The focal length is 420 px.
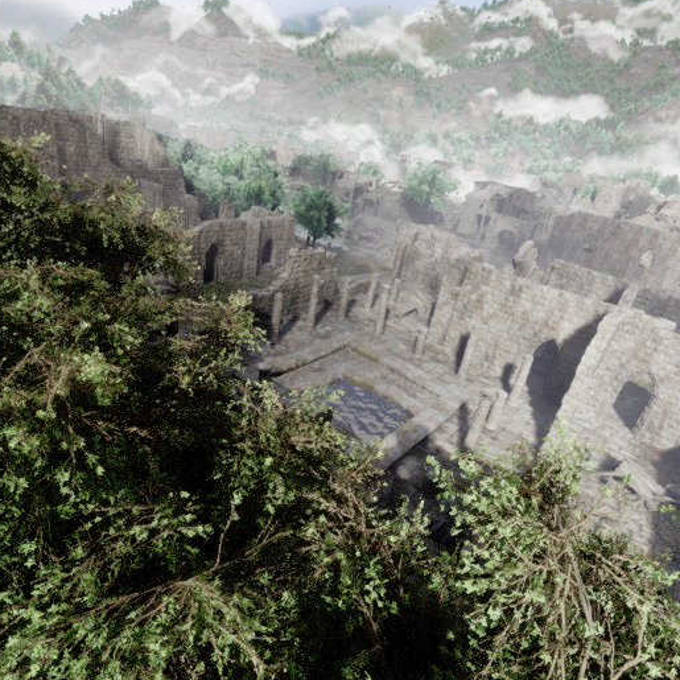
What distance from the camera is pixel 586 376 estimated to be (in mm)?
20358

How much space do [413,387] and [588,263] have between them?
55.7 meters

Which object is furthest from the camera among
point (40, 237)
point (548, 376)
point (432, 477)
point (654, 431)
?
point (548, 376)

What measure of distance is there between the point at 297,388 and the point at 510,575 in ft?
67.6

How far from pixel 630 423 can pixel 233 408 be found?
80.8ft

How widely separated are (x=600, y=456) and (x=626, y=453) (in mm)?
1895

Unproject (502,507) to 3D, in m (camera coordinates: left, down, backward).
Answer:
(-1.60, 1.64, -4.14)

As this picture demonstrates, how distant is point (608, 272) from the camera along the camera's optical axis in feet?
202

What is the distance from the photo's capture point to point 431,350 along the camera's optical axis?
100.0 feet

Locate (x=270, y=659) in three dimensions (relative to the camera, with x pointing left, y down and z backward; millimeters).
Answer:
(814, 3782, -5239)

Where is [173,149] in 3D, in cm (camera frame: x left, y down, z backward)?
(3020, -3482, -7752)

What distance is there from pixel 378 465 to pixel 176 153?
3063 inches

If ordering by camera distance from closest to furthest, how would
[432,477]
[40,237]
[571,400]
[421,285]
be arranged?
[40,237]
[432,477]
[571,400]
[421,285]

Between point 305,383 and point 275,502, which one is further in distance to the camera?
point 305,383

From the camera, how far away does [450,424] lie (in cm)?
2262

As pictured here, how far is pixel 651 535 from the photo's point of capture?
17.7 meters

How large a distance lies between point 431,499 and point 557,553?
1400 centimetres

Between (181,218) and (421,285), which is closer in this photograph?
(421,285)

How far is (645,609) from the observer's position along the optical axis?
4.02 metres

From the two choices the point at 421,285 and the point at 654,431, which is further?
the point at 421,285

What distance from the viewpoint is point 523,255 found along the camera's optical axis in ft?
124

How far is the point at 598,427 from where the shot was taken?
24476 millimetres

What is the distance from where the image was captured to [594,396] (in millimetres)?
24837
